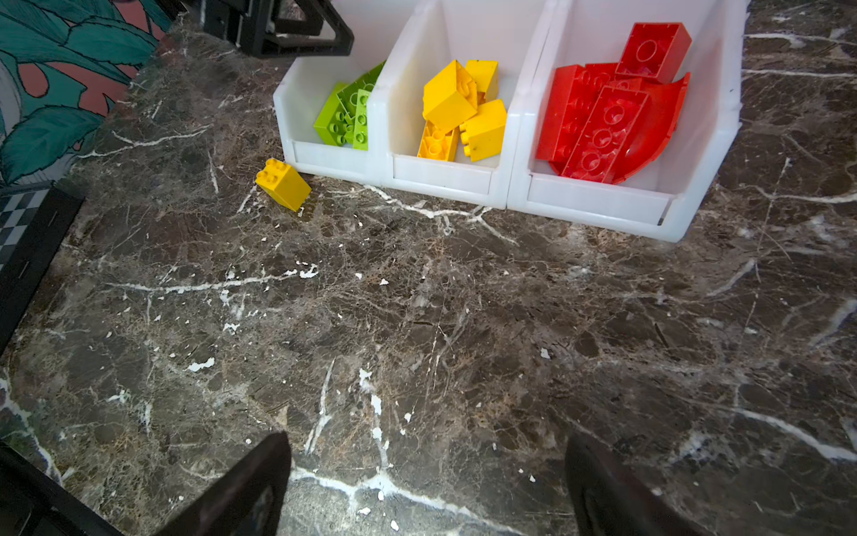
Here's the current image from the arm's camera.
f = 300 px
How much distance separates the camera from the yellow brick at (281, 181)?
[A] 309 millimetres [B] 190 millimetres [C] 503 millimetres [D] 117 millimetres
A
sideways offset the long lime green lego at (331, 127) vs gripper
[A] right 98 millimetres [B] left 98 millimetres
B
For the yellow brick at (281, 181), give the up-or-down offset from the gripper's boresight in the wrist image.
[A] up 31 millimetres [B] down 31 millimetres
A
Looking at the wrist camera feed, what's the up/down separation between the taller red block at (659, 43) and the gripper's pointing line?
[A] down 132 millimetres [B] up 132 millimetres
B
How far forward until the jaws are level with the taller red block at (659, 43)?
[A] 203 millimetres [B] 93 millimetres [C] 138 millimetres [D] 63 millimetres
A
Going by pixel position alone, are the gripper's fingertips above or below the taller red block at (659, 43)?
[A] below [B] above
A
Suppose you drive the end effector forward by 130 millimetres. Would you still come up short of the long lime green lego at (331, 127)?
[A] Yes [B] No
A
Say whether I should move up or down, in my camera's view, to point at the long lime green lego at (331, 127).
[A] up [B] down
A
